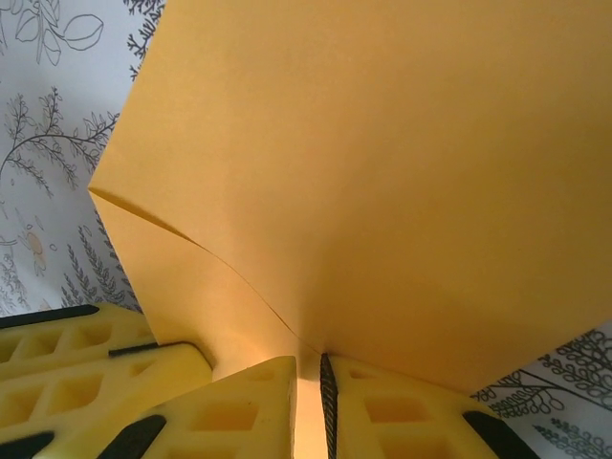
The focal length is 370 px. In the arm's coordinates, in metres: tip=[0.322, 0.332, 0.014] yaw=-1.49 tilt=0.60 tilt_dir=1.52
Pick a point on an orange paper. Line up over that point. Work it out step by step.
Orange paper: pixel (368, 181)
Going straight down, the gripper lands at: (313, 371)
Error right in the picture ≈ 0.013 m
Error up in the picture ≈ 0.051 m
Picture right, in the arm's axes = (cos(yaw), sin(yaw)) = (cos(-1.49), sin(-1.49)) = (0.081, -0.997)
Picture up, in the arm's axes = (-sin(yaw), cos(yaw)) = (0.997, 0.081)
Move = error right · picture right + error up · picture up = 0.013 · (0.081, -0.997) + 0.051 · (0.997, 0.081) = (0.052, -0.009) m
Target = tip + move = (0.322, 0.332) + (0.052, -0.009) = (0.374, 0.323) m
Distance to move = √(0.052² + (-0.009)²) = 0.053 m
Already lined up (within 0.02 m)? 0.053 ≥ 0.02, so no
